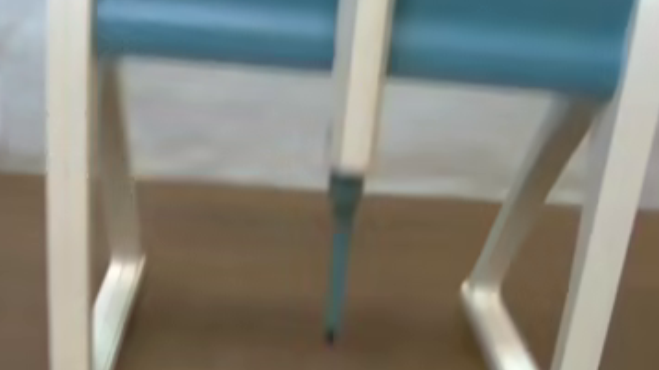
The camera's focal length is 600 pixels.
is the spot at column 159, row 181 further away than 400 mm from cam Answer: Yes.
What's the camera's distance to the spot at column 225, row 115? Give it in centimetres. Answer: Somewhere near 60.7 cm.
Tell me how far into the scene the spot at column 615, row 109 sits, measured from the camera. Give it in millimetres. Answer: 330 mm from the camera.
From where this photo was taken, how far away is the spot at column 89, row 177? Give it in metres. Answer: Its depth is about 0.301 m.
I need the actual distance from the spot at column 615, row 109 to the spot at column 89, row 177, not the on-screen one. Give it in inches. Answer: 10.8 in
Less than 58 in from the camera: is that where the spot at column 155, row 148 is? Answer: Yes.
